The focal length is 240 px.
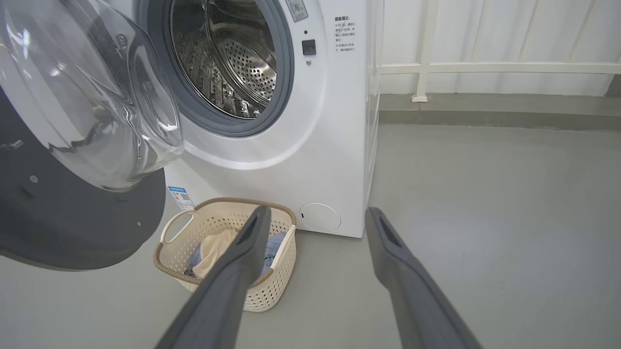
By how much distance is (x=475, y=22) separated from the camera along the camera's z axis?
37.46 inches

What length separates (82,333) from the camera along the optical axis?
488 millimetres

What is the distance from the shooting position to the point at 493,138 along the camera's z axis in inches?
37.86

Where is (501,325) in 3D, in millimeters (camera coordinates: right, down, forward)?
(352, 277, 420)

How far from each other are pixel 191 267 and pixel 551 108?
56.66 inches

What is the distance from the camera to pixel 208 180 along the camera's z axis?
2.056 ft

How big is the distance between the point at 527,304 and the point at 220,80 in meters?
0.875

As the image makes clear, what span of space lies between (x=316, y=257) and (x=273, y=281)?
0.162m

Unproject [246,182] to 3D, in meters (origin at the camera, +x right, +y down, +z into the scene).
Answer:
(-0.154, 0.023, 0.592)

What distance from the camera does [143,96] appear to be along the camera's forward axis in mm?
328

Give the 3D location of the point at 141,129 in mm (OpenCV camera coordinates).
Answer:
(-224, -60, 316)

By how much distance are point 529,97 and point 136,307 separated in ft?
5.382

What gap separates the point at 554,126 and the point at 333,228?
108.3 centimetres

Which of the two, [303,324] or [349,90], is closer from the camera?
[349,90]

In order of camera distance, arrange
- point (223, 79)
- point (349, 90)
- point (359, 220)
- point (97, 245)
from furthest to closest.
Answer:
point (223, 79) → point (359, 220) → point (349, 90) → point (97, 245)

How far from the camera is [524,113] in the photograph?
0.966 meters

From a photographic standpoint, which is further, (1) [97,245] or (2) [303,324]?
(2) [303,324]

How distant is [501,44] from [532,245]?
2.879 ft

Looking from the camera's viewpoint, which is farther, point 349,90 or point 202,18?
point 202,18

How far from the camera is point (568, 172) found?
0.731 metres

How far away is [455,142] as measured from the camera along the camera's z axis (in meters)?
0.961

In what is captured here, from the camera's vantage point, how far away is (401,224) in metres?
0.643

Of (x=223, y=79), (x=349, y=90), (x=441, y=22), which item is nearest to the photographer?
(x=349, y=90)
